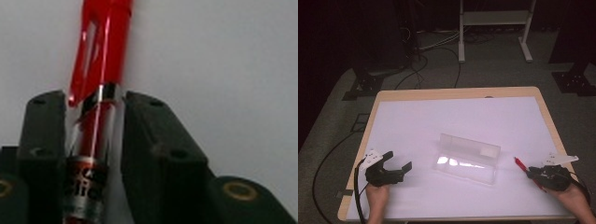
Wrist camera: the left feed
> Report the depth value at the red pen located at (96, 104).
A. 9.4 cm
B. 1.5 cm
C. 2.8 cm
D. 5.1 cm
A
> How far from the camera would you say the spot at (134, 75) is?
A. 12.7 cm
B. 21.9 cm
A
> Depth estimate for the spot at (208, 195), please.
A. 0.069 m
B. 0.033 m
A
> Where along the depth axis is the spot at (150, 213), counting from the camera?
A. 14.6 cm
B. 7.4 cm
B
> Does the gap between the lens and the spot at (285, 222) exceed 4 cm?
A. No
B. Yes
B
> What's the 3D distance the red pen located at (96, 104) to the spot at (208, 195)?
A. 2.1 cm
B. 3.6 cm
B
